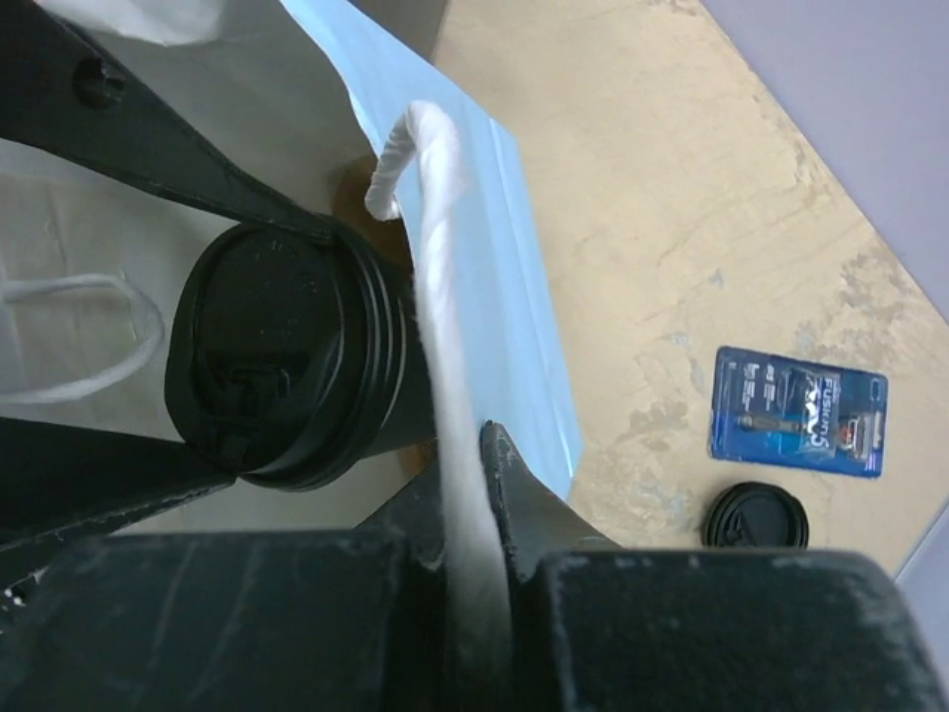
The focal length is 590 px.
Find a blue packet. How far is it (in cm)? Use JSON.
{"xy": [782, 411], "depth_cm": 54.2}
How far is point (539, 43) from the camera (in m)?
0.509
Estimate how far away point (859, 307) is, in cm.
57.8
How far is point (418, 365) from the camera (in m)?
0.186
